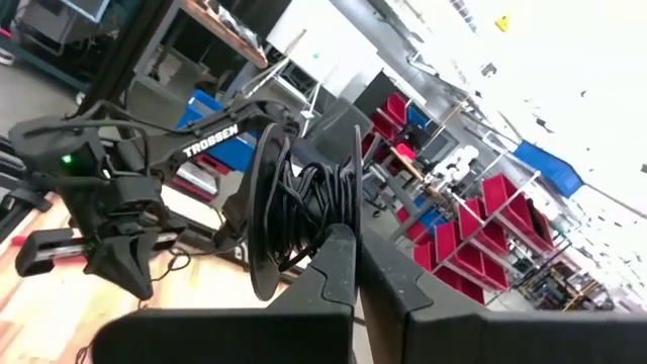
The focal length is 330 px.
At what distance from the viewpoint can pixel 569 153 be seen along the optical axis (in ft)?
15.768

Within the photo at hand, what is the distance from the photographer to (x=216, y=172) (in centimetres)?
226.6

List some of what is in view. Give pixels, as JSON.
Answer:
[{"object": "cable spool", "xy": [299, 217]}]

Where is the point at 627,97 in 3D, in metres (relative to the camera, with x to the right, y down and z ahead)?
(3.352, -0.955, 3.601)

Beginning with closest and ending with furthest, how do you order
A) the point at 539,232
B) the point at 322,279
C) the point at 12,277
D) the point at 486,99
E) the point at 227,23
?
1. the point at 322,279
2. the point at 12,277
3. the point at 227,23
4. the point at 539,232
5. the point at 486,99

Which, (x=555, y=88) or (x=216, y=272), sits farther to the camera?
(x=555, y=88)

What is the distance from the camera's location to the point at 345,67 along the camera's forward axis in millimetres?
4929

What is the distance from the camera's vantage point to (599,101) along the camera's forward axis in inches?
154.28

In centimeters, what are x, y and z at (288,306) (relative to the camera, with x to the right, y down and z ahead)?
(-0.6, 2.1, 5.7)

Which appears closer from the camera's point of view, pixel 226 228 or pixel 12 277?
pixel 12 277

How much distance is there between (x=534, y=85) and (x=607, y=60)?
1.117m

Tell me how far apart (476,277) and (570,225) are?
234.5cm

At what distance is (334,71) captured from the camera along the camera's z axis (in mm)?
4925

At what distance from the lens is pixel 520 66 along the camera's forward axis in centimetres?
452.9

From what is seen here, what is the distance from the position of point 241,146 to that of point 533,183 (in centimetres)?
260.6

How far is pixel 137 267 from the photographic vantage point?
0.395 meters

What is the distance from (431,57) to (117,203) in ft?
18.262

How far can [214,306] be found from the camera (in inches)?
26.44
